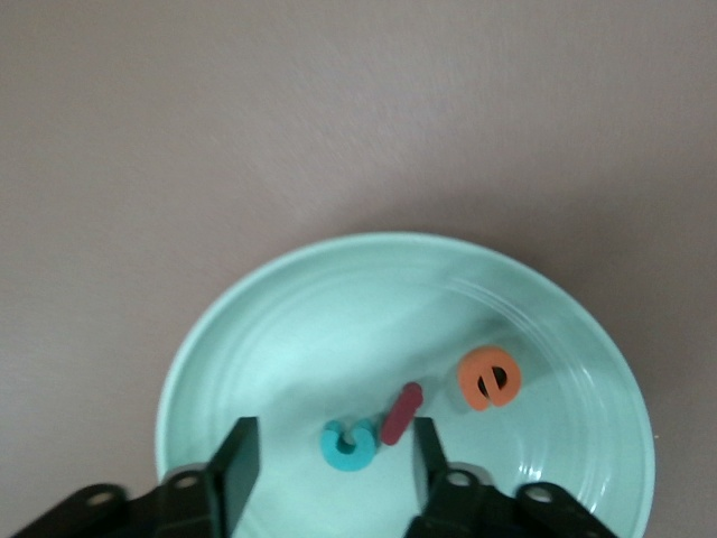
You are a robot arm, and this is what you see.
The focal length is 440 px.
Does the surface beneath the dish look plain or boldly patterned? It looks plain, with no bold pattern.
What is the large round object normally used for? It is a plate, normally used for holding or serving food.
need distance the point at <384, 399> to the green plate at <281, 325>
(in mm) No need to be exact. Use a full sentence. The segment joining the point at <384, 399> and the green plate at <281, 325> has a length of 55 mm.
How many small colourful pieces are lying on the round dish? Three pieces
